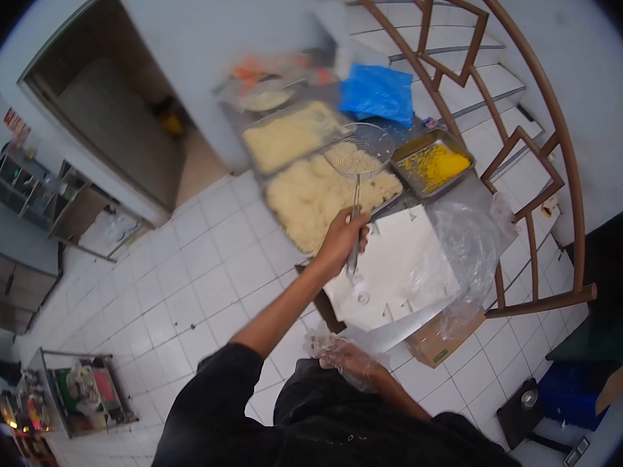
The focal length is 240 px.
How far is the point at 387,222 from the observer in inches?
26.74

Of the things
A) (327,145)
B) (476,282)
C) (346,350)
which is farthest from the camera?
(327,145)

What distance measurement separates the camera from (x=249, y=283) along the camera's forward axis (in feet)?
5.147

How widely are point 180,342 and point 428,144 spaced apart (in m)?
1.880

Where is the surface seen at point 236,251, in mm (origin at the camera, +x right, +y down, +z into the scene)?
(-540, 127, 1661)

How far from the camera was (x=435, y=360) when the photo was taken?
33.25 inches

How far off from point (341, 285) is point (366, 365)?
0.288m

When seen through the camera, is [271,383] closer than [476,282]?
No

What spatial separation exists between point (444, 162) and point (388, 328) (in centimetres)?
62.7

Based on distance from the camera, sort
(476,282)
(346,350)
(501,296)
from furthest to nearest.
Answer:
(501,296), (476,282), (346,350)

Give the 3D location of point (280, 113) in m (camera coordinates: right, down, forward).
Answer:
(-0.133, -0.511, 0.923)

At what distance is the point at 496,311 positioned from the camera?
990mm

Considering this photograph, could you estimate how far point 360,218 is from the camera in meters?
0.371

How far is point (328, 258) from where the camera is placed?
36.1 centimetres

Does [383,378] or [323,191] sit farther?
[323,191]

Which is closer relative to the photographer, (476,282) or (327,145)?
(476,282)

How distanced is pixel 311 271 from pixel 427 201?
1.813ft

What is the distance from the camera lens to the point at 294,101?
0.943m

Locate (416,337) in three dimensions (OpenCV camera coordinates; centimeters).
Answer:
(43.9, 43.8, 86.6)

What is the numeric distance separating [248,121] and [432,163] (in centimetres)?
76.0

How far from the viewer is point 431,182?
748mm

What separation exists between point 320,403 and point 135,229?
6.678 ft

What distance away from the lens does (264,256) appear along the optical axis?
1645 mm
